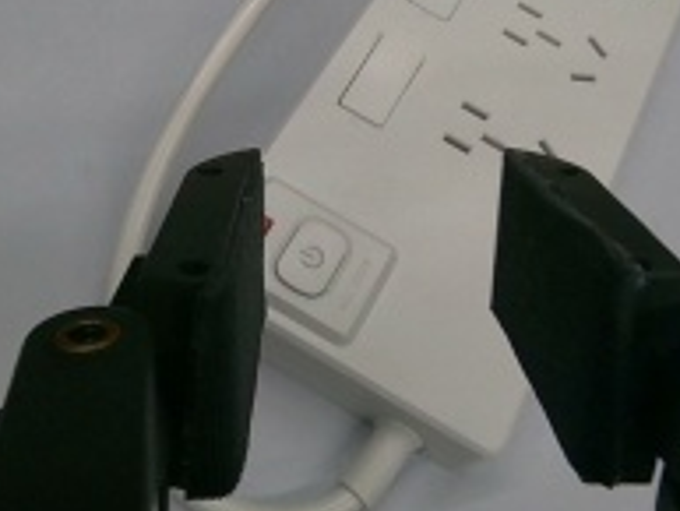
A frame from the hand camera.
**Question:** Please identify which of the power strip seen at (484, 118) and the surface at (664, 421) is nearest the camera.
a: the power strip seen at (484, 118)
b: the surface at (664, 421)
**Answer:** b: the surface at (664, 421)

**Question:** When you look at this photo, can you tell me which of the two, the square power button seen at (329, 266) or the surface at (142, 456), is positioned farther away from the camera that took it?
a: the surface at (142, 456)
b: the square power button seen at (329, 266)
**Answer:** b: the square power button seen at (329, 266)

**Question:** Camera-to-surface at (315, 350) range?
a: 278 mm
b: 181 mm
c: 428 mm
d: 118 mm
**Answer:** b: 181 mm

